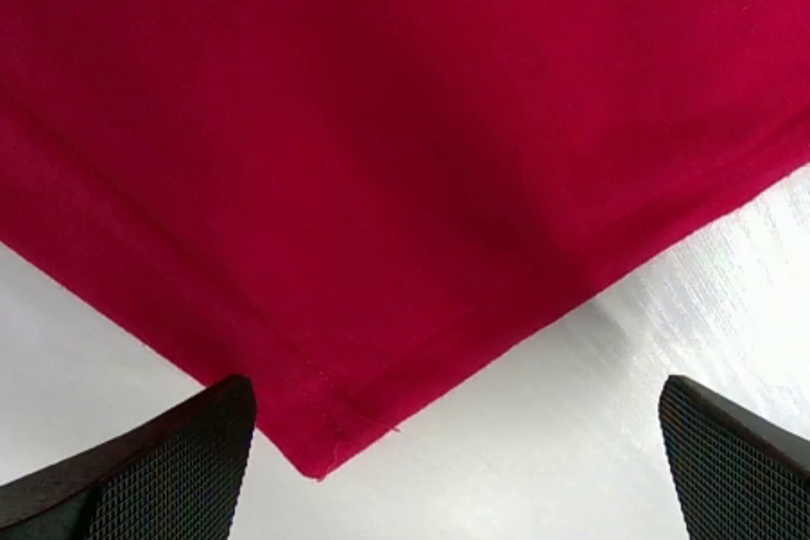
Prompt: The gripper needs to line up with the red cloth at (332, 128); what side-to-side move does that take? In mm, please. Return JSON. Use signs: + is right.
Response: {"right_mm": -21}

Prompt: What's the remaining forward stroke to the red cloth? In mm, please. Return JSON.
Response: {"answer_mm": 21}

